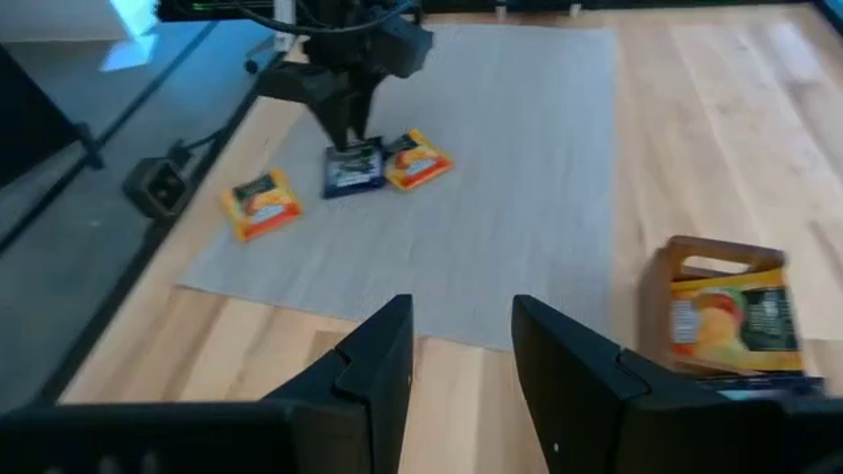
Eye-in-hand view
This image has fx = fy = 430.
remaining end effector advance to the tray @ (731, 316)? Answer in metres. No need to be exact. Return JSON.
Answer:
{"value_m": 0.14}
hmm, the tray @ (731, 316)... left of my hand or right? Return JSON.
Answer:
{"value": "right"}
